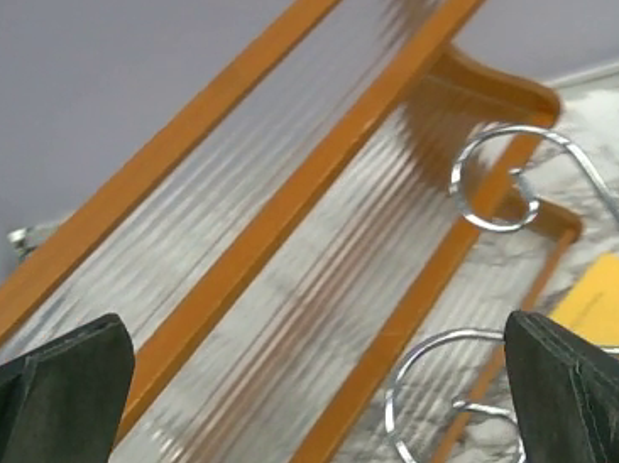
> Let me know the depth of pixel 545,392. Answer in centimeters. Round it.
12
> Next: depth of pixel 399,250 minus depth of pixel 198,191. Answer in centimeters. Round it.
30
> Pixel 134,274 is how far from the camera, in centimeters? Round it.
33
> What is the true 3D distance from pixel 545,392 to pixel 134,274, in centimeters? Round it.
25
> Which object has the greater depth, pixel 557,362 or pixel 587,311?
pixel 587,311
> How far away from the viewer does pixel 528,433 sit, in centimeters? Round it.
13
